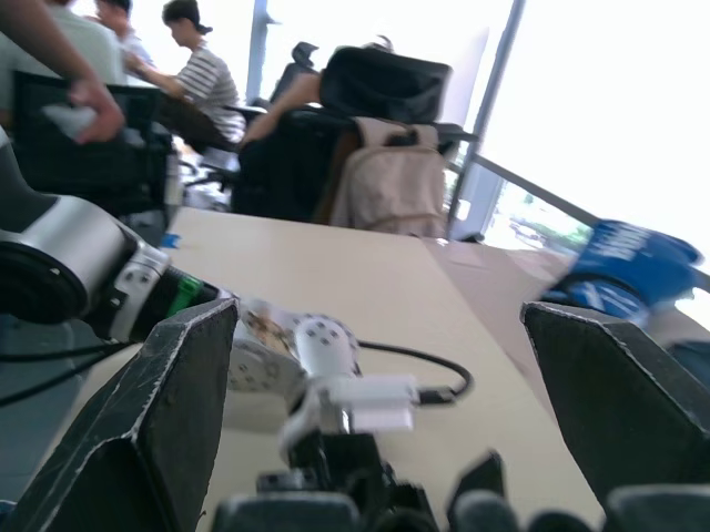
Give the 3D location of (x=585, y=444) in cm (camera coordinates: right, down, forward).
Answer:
(4.2, 3.4, 8.1)

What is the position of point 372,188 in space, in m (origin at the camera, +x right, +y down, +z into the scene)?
(0.029, -0.161, 0.963)

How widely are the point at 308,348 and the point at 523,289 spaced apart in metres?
0.482

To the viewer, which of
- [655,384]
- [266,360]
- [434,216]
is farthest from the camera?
[434,216]

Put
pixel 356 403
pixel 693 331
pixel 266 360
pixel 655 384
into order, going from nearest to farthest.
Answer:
1. pixel 655 384
2. pixel 356 403
3. pixel 266 360
4. pixel 693 331

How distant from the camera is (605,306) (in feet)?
1.855

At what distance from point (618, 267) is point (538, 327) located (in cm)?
63.7

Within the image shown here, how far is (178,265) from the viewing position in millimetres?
521

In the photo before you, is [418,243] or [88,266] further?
[418,243]

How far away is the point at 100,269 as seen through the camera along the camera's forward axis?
0.262 metres

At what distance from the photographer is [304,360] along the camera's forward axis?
0.294m

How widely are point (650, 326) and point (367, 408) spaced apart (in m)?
0.569

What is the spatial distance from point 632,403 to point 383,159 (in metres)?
0.951

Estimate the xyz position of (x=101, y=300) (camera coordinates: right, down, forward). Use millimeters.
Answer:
(-161, 24, 270)

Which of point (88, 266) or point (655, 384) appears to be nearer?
point (655, 384)

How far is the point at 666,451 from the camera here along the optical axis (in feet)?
0.205

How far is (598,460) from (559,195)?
128.9 cm

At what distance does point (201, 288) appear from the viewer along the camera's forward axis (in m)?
0.301

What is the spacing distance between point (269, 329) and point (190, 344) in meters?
0.233

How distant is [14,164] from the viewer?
247mm

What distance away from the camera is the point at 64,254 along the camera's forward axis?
243mm

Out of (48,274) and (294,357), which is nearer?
(48,274)

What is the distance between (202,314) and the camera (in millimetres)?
85
